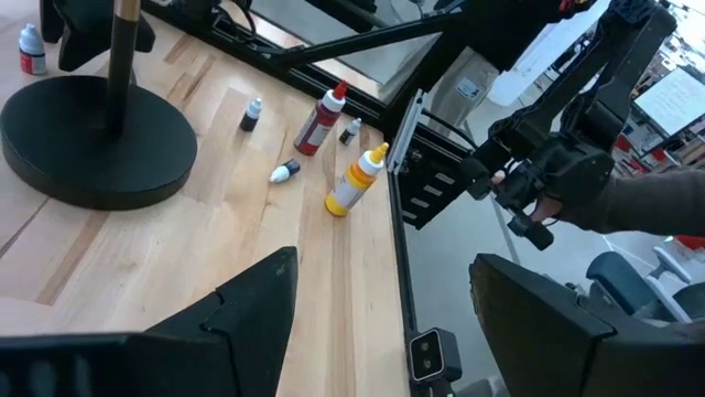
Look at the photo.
1. What's the actual width across the yellow bottle at x=358, y=178 in inches? Just the number.
1.3
2. Give me the range from the camera to the yellow bottle at x=358, y=178. Use inches. Just the number.
16.7
3. Length of the straight line joining the yellow bottle at x=358, y=178 and the red bottle at x=324, y=115 in inches? Just the number.
4.1
